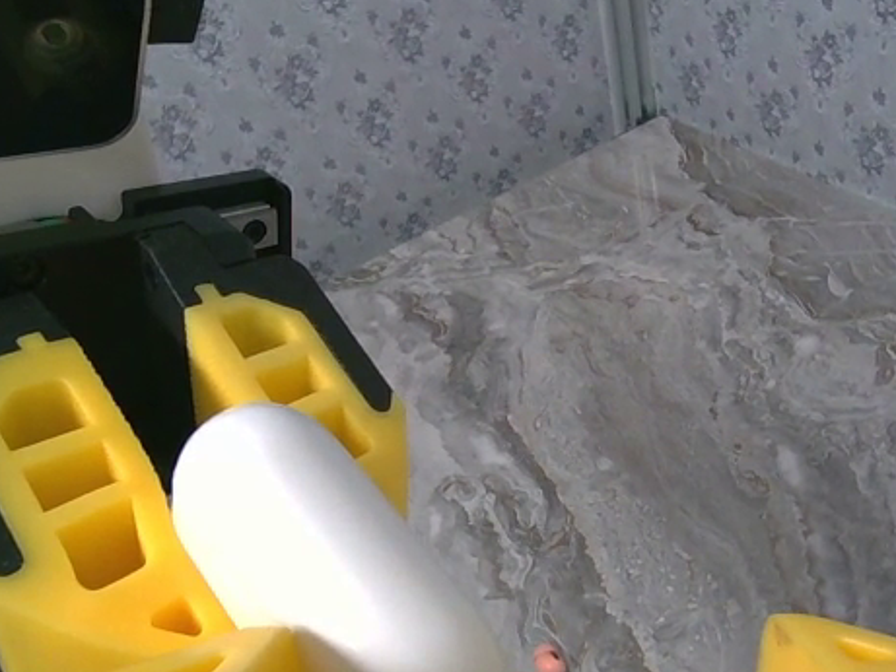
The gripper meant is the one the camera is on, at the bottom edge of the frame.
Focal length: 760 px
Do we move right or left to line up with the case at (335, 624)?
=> left
